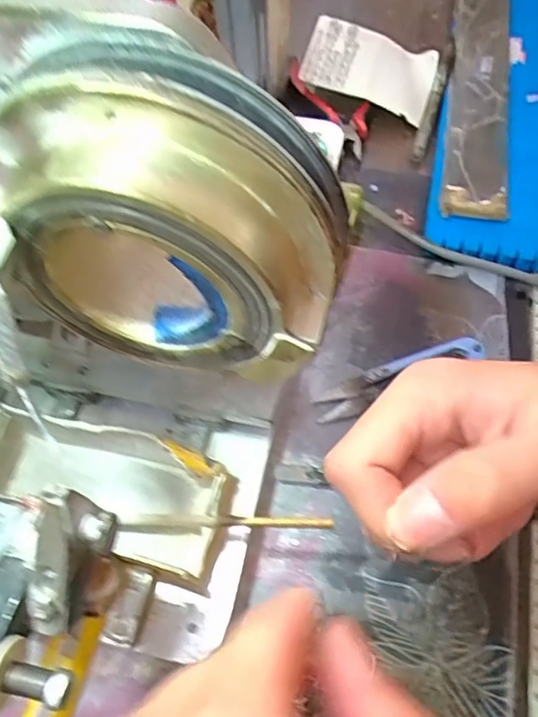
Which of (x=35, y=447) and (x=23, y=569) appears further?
(x=35, y=447)

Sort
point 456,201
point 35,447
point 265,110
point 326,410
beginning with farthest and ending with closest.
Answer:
point 456,201, point 326,410, point 35,447, point 265,110

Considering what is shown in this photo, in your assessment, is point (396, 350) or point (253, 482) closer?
point (253, 482)

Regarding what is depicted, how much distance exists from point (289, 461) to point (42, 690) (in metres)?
0.181

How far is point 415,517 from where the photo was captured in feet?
0.527

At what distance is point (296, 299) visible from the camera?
0.629 ft

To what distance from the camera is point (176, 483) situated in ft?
0.931

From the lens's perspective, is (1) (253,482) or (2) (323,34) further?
(2) (323,34)

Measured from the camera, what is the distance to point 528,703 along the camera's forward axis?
25.7cm

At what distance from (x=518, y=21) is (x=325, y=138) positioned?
0.197 meters

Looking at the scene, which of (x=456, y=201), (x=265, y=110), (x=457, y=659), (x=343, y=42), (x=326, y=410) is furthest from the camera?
(x=343, y=42)

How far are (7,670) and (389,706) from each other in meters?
0.103

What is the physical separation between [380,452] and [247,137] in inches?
3.81

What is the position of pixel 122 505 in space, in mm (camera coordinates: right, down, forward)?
(-71, 71, 278)

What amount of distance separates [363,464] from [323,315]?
0.178 feet

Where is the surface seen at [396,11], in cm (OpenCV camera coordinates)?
(10.6, -28.9, 48.6)

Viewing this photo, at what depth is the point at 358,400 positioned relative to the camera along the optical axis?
0.327 m

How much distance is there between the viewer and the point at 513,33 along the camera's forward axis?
45.7 cm

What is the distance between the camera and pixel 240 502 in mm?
295

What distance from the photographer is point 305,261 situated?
0.185 metres

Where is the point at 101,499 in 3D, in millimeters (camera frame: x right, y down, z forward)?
(-82, 69, 280)

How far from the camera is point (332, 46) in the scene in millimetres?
431

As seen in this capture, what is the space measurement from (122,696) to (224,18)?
345mm
